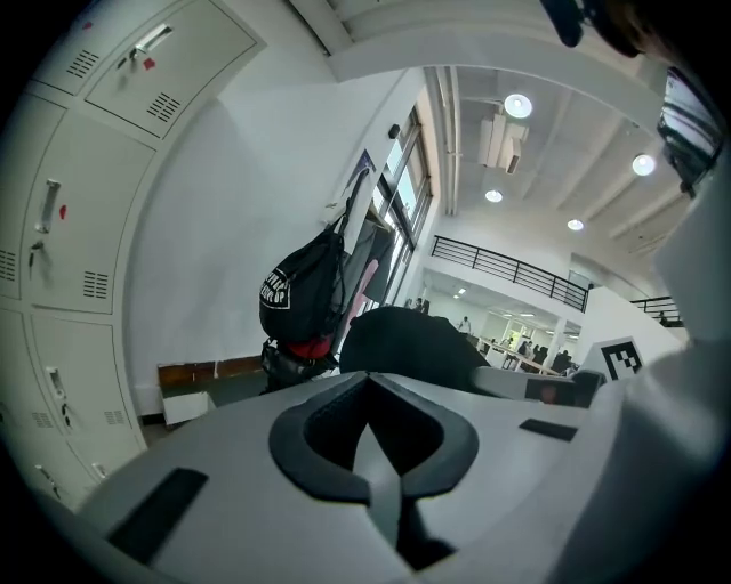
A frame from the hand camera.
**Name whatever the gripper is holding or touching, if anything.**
nothing visible

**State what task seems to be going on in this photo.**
unclear; no manipulation task is visible

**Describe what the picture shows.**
A fisheye view past a gripper with dark jaws shows pale metal lockers on the left, a black bag and clothes hanging by a white wall, and a bright open room with a railed upper level and people in the background.

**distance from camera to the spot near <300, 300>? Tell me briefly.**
Close to 57.2 centimetres.

